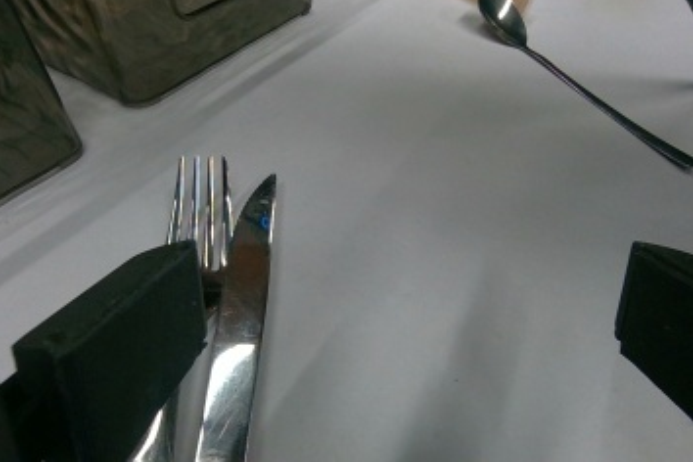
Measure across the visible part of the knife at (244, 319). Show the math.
True size ≈ 1.4 cm
Edge pixels: (218, 315), (262, 322)
Size in pixels = √((262 − 218)² + (322 − 315)²) = 45 px
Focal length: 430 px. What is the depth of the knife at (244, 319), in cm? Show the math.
Depth = focal length × true size ÷ size in pixels = 430 × 1.4 ÷ 45 = 13.4 cm
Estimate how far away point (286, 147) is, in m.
0.20
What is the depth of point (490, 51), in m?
0.28
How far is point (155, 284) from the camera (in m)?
0.07
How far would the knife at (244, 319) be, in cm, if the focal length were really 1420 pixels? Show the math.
Depth = focal length × true size ÷ size in pixels = 1420 × 1.4 ÷ 45 = 44.2 cm
